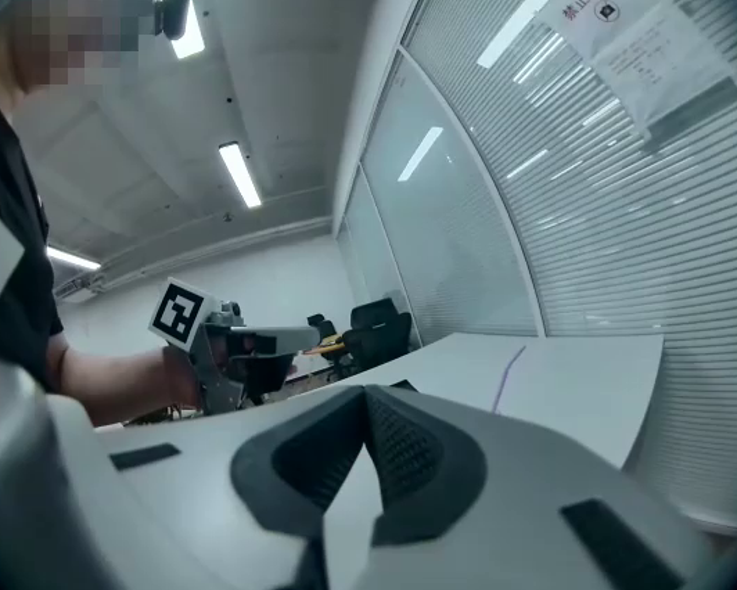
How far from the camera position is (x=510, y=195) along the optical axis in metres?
0.647

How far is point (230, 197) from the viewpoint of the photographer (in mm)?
3193

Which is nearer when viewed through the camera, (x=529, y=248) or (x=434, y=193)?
(x=529, y=248)

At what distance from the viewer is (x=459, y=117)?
689 millimetres

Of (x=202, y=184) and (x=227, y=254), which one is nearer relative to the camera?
(x=202, y=184)

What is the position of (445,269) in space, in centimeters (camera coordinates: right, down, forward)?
(44.4, -14.4, 116.2)

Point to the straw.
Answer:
(506, 380)

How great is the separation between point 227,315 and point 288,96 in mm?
2982

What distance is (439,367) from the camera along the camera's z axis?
81.4cm

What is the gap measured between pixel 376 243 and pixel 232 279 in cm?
292.1

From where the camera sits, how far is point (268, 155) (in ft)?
8.639

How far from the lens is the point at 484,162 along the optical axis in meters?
0.687

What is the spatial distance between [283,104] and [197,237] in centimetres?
283.7

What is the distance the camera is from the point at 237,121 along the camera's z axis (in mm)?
1877

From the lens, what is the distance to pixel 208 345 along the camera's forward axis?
187 mm

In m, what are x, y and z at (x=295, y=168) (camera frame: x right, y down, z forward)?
(-1.246, -2.179, 3.108)

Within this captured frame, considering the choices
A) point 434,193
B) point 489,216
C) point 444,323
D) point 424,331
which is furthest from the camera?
point 424,331

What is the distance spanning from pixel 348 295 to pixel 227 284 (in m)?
2.248
